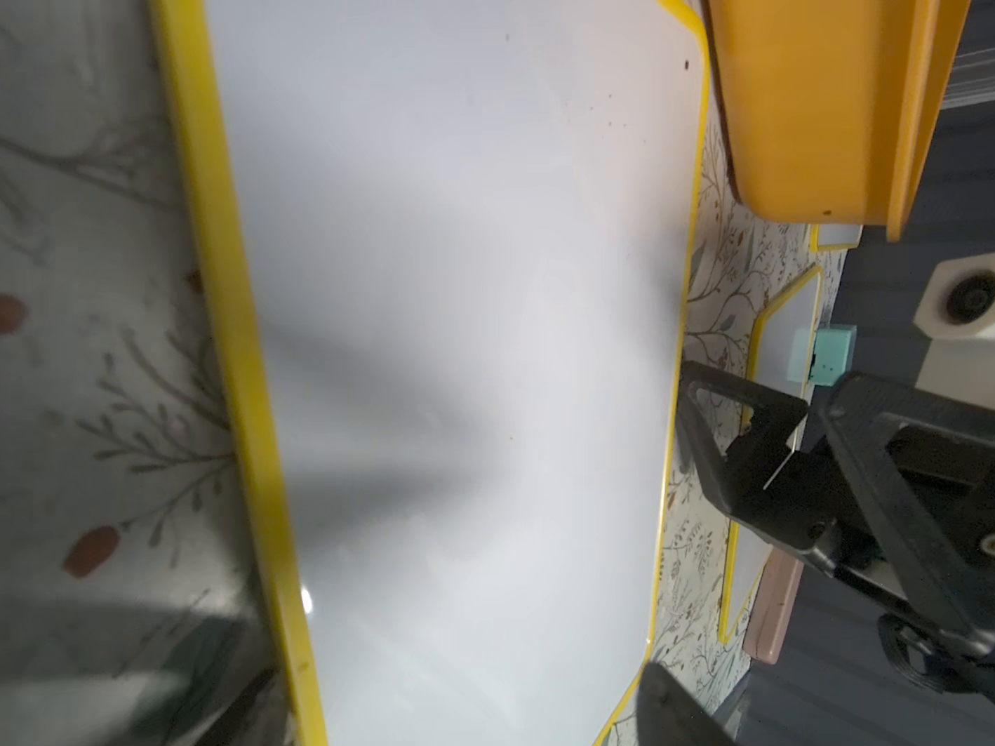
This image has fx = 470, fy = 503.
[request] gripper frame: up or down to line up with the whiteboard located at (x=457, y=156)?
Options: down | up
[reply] up
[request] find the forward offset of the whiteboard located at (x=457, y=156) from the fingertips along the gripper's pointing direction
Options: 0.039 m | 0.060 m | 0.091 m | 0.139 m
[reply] 0.060 m
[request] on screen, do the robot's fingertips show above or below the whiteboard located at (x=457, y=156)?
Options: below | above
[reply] below
